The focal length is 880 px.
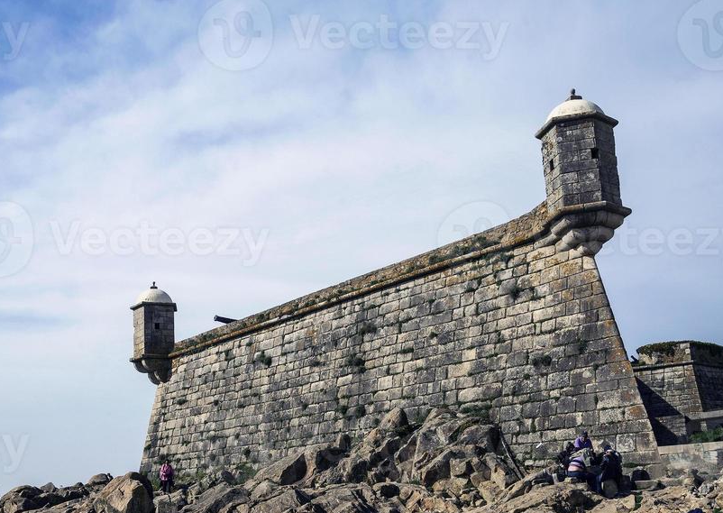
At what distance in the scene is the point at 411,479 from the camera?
15.5 metres

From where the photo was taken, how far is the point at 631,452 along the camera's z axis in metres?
14.4

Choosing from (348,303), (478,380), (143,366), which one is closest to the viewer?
(478,380)

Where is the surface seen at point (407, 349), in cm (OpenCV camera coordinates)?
(96, 202, 1922)

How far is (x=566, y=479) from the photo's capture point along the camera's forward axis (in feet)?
44.0

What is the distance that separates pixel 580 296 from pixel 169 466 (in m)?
13.6

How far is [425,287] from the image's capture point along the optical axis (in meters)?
19.4

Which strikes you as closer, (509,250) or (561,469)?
(561,469)

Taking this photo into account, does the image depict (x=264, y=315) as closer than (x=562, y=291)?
No

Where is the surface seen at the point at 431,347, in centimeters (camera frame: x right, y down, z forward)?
(144, 192, 1871)

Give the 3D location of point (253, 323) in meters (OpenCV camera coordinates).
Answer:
(-2.96, 1.84, 23.92)

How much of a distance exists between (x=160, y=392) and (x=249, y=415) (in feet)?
17.2

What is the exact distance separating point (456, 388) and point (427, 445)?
6.47 ft

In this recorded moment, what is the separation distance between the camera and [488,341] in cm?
1756

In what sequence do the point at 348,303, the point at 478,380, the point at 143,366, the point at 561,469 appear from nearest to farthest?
the point at 561,469
the point at 478,380
the point at 348,303
the point at 143,366

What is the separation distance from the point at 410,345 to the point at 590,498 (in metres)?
7.25

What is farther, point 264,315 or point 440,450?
point 264,315

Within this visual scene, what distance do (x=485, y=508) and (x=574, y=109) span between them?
23.2 feet

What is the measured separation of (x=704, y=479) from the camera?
42.8 ft

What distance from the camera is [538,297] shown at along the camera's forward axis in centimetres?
1684

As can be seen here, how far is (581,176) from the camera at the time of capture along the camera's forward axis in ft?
51.8

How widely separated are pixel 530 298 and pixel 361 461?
4400 millimetres

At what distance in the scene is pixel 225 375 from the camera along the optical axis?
80.1 feet
